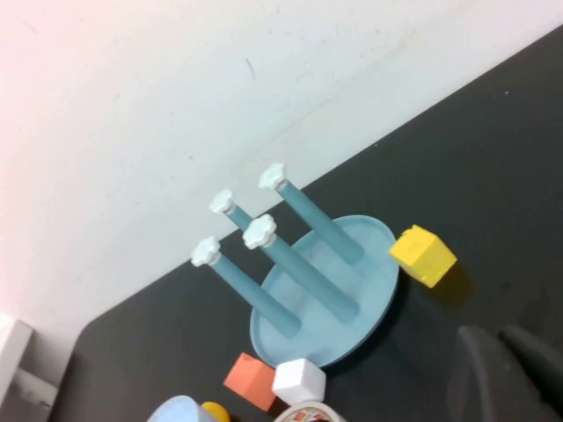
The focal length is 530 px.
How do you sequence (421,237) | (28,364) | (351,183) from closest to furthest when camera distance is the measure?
1. (421,237)
2. (351,183)
3. (28,364)

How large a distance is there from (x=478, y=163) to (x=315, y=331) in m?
0.191

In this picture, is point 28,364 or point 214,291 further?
point 28,364

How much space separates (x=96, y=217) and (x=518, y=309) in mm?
516

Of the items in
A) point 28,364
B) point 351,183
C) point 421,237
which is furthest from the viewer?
point 28,364

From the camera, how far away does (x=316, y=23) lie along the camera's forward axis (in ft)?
1.612

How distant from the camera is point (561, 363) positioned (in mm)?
94

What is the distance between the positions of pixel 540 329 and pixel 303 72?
322 millimetres

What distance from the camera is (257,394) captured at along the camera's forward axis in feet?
1.335

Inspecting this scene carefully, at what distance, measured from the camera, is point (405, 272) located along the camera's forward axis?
1.349 feet

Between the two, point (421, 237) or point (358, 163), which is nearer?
point (421, 237)

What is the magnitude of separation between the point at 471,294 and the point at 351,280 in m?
0.108

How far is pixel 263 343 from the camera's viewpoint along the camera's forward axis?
0.461 metres

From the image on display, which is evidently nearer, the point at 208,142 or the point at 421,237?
the point at 421,237

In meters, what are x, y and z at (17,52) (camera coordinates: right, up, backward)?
(-0.257, 0.165, -0.535)

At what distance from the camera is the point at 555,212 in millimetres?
355

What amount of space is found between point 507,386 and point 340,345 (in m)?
0.322

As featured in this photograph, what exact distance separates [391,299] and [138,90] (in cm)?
33.6

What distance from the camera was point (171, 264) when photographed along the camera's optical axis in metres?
0.723

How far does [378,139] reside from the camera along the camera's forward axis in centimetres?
56.4

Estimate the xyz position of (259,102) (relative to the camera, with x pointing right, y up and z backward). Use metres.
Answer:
(-0.015, 0.119, -0.548)

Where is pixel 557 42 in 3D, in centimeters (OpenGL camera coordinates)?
(24.4, 15.1, -46.1)

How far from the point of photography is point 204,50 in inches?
20.41
